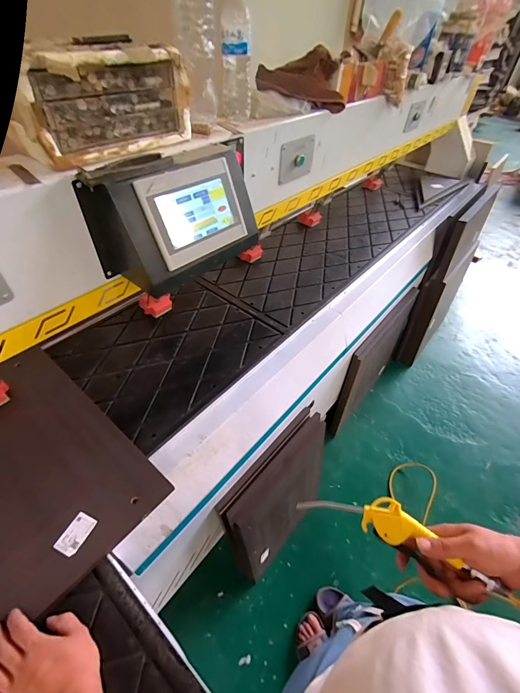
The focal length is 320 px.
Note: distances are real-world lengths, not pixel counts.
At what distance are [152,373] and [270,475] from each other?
0.455 m

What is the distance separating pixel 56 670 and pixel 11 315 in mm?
499

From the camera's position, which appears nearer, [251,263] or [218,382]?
[218,382]

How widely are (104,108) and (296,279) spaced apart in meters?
0.745

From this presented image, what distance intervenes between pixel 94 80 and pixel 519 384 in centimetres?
239.7

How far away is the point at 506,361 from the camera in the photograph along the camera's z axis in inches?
81.33

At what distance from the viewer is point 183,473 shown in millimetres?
710

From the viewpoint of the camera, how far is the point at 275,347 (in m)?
0.912

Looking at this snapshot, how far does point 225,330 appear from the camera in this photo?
0.941 m

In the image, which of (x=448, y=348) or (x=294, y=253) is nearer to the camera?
(x=294, y=253)

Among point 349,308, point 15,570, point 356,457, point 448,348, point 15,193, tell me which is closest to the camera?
point 15,193

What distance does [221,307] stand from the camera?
102.5 cm

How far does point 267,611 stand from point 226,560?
0.220m

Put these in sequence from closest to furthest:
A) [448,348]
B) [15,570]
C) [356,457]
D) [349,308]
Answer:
[15,570]
[349,308]
[356,457]
[448,348]

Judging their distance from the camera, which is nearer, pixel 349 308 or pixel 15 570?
pixel 15 570

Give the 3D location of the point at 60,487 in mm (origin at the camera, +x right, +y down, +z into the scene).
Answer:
(-378, 266, 612)

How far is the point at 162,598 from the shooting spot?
0.925m

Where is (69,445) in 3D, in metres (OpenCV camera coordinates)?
(-0.394, 0.203, 0.667)

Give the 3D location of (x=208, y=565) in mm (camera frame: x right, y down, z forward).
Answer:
(-198, 839, 1238)

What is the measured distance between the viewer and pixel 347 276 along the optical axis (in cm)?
114.0

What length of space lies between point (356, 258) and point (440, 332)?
4.297 ft

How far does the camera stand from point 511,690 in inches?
8.39

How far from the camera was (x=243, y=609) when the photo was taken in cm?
117.4
